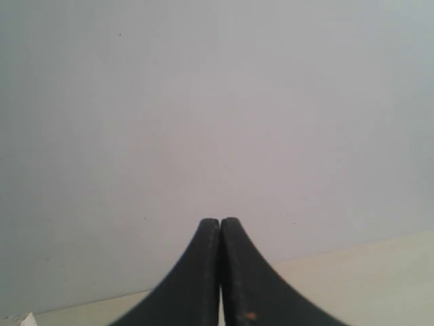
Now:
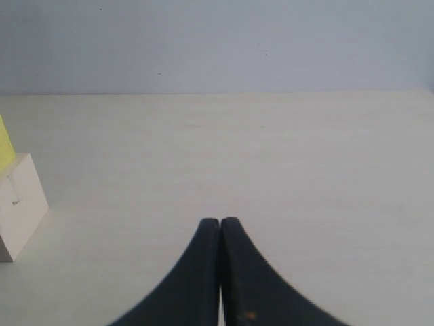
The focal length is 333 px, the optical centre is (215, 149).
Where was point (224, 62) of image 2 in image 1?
[259, 237]
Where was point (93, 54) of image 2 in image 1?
[143, 256]
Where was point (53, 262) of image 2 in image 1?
out of view
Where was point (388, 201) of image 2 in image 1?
out of view
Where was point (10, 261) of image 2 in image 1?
out of view
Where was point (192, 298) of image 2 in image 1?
on the gripper
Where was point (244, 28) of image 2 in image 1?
[269, 206]
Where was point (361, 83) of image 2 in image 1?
[394, 228]
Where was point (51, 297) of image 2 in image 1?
out of view
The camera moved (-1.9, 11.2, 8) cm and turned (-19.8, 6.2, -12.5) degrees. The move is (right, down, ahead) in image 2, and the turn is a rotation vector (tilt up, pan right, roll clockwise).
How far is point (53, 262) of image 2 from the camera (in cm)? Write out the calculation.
Match in image 1: out of view, so can't triangulate
Depth by eye ≈ 33.5 cm
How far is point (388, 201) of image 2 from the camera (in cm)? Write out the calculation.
Match in image 1: out of view, so can't triangulate
Depth by eye ≈ 40.6 cm
